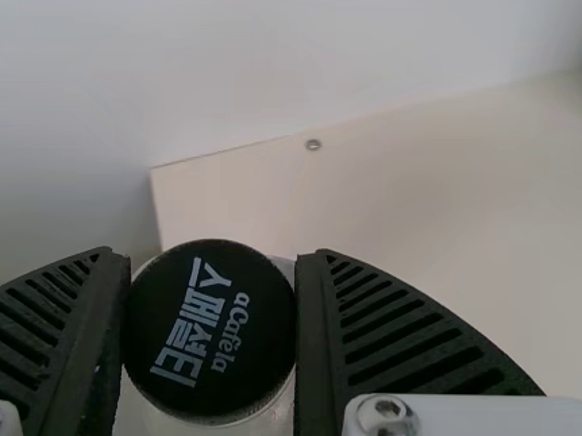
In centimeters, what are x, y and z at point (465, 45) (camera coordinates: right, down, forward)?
(16.3, -16.3, 50.8)

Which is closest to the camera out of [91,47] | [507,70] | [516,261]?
[91,47]

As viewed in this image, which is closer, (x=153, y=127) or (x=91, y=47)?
(x=91, y=47)

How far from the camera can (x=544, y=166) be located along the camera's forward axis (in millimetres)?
526

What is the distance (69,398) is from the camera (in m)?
0.077

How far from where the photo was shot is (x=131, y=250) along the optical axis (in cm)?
63.4

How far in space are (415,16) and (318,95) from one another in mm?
110

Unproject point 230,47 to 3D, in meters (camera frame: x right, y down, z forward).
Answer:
(-0.051, -0.141, 0.431)

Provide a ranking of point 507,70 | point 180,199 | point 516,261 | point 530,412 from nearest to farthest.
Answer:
point 530,412
point 516,261
point 180,199
point 507,70

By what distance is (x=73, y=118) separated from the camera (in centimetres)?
44.3

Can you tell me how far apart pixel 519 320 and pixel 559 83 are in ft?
0.913

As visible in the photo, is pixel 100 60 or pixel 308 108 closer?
pixel 100 60

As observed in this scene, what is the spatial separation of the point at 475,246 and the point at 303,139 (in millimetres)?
197

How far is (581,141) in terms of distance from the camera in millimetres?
539

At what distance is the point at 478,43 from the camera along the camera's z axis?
1.679 ft

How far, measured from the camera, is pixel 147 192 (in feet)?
1.824

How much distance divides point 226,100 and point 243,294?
38.9 centimetres

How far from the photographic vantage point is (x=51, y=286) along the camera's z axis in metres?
0.104

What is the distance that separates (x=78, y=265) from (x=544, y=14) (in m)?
0.520

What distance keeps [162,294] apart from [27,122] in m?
0.388

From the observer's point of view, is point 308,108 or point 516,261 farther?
point 308,108

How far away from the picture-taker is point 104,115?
0.451 meters

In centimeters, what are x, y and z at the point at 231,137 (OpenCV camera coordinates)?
(-6.0, -8.1, 52.3)
